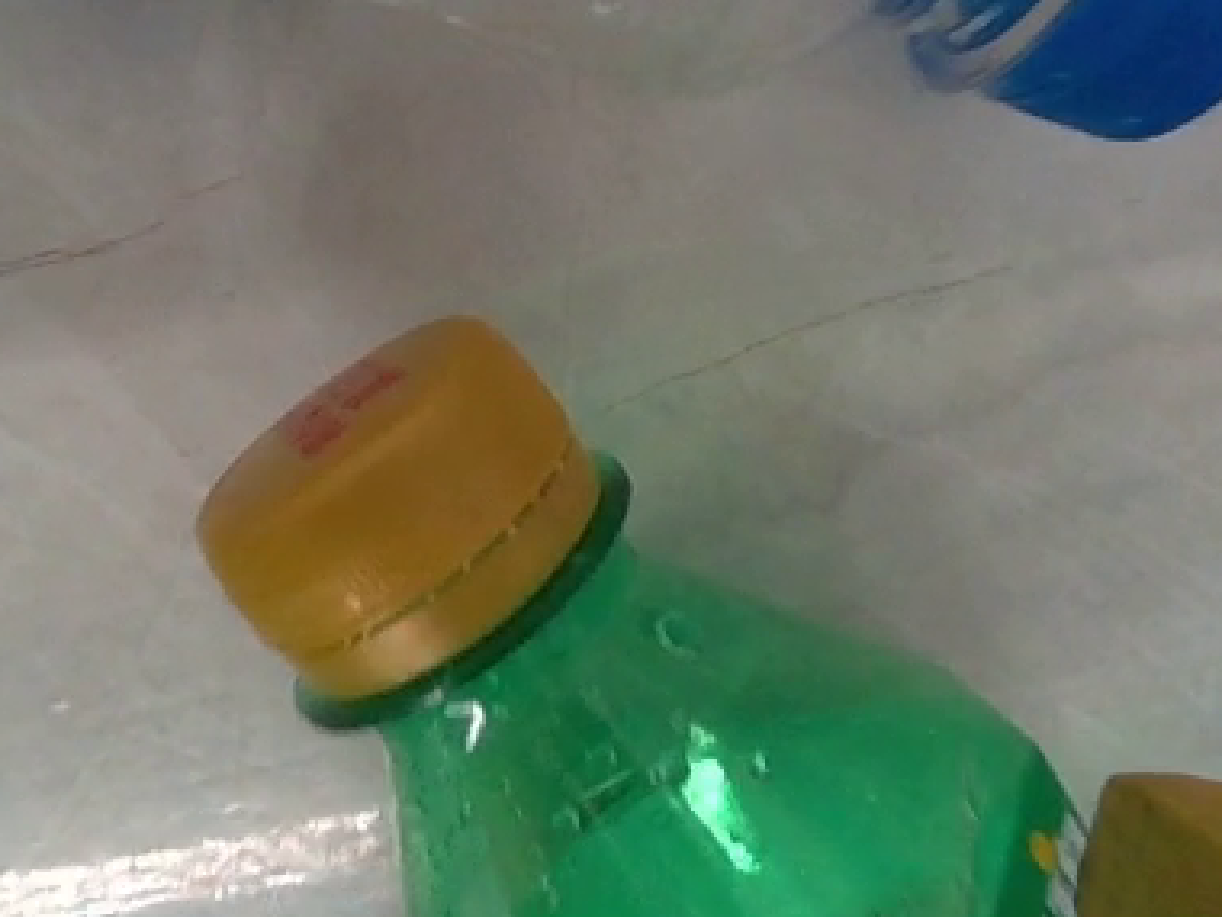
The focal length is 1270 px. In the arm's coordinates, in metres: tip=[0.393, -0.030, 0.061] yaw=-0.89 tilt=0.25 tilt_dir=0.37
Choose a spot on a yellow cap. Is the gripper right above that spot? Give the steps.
Yellow cap: pixel (403, 503)
Where the gripper would land: (487, 834)
Offset right in the image ≈ -0.006 m
Offset up in the image ≈ 0.026 m
Image right, in the arm's axes = (cos(yaw), sin(yaw)) = (cos(-0.89), sin(-0.89)) = (0.629, -0.777)
Image up, in the arm's axes = (-sin(yaw), cos(yaw)) = (0.777, 0.629)
Move = offset right × image right + offset up × image up = -0.006 × (0.629, -0.777) + 0.026 × (0.777, 0.629) = (0.016, 0.021) m
New position = tip + move = (0.393, -0.030) + (0.016, 0.021) = (0.409, -0.009) m
Length of the move = √(0.016² + 0.021²) = 0.026 m
Lined up (within 0.02 m)? 0.026 ≥ 0.02, so no
